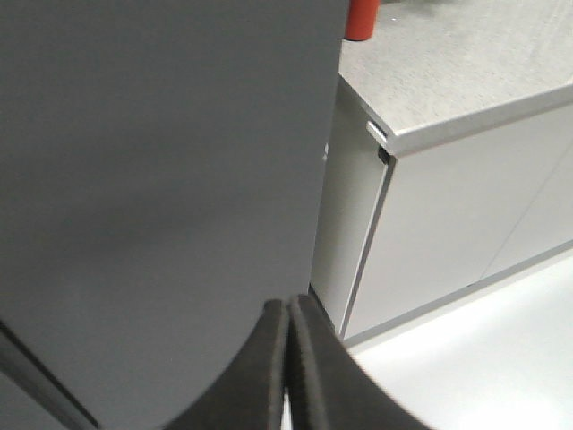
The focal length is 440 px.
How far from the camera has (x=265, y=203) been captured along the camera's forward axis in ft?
1.709

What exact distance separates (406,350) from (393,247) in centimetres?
52.4

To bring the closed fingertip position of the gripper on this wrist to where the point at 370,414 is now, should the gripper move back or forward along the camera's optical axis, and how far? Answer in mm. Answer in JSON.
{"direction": "back", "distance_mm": 52}

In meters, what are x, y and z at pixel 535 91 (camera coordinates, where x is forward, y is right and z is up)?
(0.711, 0.395, 0.183)

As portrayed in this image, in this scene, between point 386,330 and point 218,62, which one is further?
point 386,330

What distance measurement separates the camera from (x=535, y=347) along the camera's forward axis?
131.4 cm

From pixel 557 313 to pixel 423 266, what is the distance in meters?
0.658

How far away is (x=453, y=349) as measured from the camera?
1.299 meters

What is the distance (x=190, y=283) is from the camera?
0.569 metres

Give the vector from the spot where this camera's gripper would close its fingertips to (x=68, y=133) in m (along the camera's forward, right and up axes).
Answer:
(0.239, -0.179, 0.090)

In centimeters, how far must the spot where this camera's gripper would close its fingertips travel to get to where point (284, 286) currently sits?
57.7

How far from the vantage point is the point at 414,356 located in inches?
50.37

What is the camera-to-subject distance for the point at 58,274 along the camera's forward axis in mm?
463

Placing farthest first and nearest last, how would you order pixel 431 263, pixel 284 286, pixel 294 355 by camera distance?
1. pixel 431 263
2. pixel 284 286
3. pixel 294 355

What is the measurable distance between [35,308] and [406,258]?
2.381 ft

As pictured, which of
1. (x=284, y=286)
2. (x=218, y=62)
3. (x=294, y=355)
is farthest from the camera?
(x=284, y=286)

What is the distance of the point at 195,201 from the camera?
1.529ft

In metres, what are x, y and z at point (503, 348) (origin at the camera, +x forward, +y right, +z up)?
(1.307, 0.631, -0.423)

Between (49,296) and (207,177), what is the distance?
8.69 inches

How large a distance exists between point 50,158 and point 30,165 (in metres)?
0.016

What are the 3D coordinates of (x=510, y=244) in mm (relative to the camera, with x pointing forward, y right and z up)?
(1195, 597, -104)

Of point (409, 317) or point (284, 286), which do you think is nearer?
point (284, 286)

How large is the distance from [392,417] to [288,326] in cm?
3.6

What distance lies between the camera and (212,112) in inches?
15.72

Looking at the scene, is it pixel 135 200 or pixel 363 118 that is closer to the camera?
pixel 135 200

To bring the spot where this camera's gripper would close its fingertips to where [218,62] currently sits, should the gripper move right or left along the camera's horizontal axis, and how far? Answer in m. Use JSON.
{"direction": "left", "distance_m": 0.061}

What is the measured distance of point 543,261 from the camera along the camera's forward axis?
4.916ft
